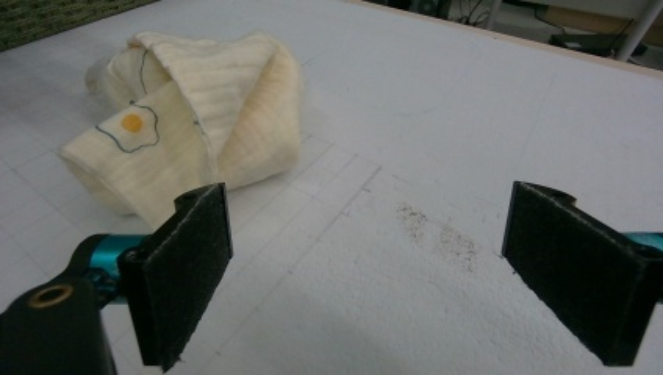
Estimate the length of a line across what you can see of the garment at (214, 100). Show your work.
Physical size ≈ 13.6 cm
Endpoints: (66, 165), (297, 65)
Size in pixels = √((297 - 66)² + (165 - 65)²) = 252 px
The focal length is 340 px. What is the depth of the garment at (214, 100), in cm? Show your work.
Depth = focal length × physical size / size in pixels = 340 × 13.6 / 252 = 18.3 cm
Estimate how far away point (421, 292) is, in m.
0.163
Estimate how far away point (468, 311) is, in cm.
15.7
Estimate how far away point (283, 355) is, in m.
0.143
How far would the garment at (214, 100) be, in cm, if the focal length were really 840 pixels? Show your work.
Depth = focal length × physical size / size in pixels = 840 × 13.6 / 252 = 45.3 cm
